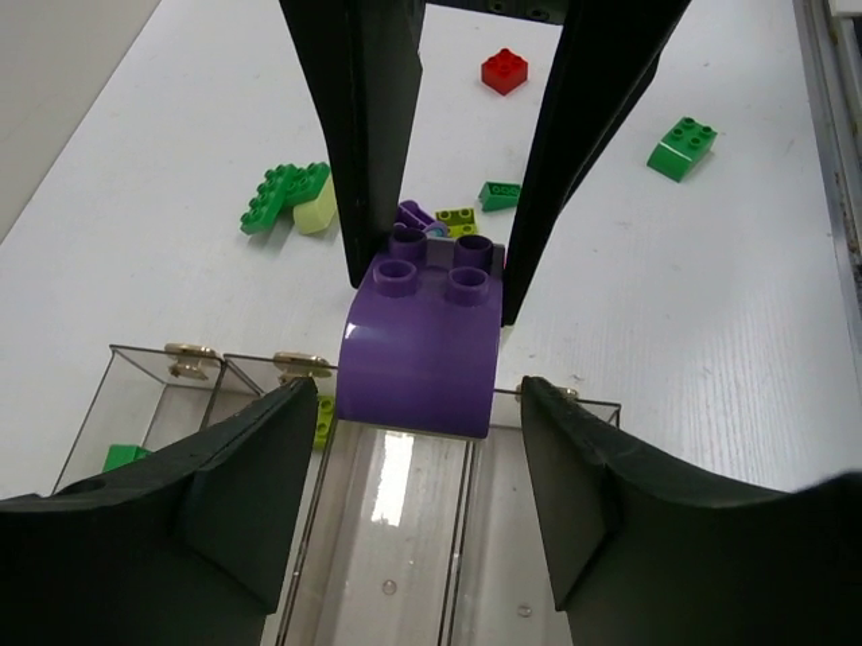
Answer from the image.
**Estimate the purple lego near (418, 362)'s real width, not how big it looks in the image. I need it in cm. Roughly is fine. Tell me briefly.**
Around 3cm, I'd say.

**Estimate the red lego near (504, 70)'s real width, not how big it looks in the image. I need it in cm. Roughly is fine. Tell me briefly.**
Around 4cm, I'd say.

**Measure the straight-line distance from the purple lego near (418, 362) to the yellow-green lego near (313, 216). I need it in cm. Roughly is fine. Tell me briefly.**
The distance is about 34cm.

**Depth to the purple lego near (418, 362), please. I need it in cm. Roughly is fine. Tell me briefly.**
Roughly 10cm.

